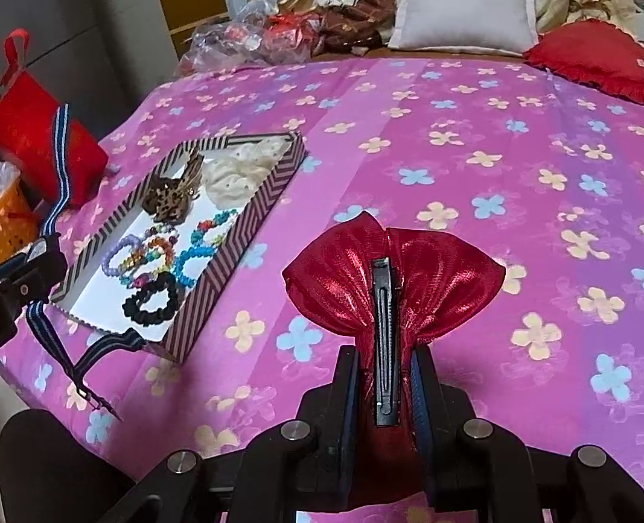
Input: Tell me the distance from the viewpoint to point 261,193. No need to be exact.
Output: 40 centimetres, roughly.
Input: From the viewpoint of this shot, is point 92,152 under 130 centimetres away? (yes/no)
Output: yes
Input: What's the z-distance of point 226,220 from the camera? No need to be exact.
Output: It's roughly 43 centimetres from the lens.
